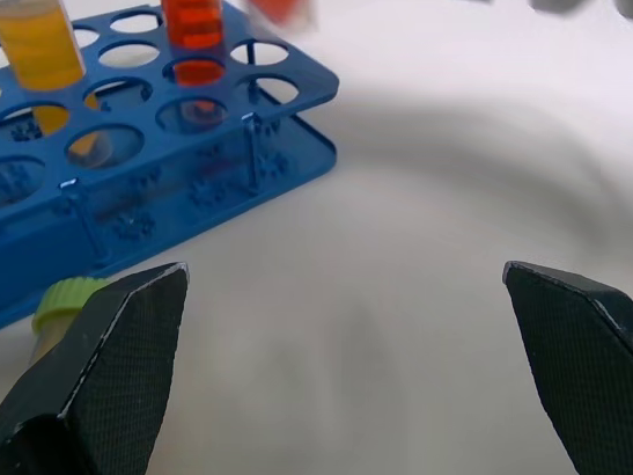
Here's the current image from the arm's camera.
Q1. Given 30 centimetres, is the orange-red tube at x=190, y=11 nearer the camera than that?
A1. Yes

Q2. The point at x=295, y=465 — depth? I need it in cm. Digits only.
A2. 13.3

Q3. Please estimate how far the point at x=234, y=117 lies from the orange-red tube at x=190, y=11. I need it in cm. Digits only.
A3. 6.8

